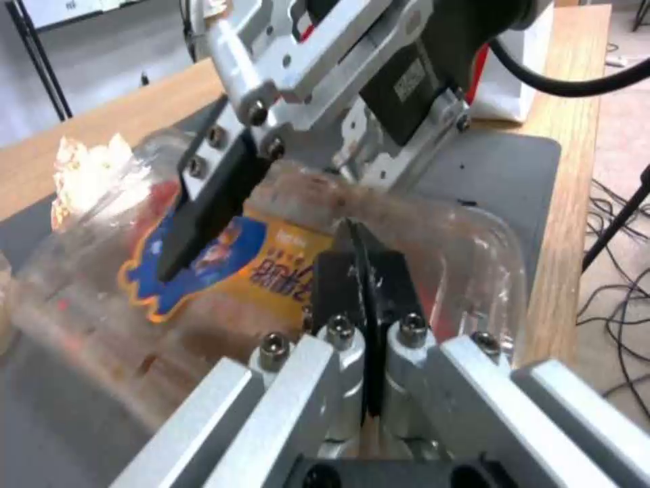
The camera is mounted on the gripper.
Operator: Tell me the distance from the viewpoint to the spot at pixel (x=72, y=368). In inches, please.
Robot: 6.4
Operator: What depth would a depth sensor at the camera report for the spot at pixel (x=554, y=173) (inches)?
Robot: 8.3
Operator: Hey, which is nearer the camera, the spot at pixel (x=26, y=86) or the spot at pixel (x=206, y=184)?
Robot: spot at pixel (x=206, y=184)
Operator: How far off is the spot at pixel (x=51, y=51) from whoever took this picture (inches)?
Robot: 84.3
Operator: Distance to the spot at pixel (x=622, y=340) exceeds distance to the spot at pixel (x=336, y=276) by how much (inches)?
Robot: 33.1
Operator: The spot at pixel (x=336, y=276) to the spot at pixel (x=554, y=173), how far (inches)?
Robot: 7.0
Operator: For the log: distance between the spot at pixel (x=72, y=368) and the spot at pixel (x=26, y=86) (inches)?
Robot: 107.2
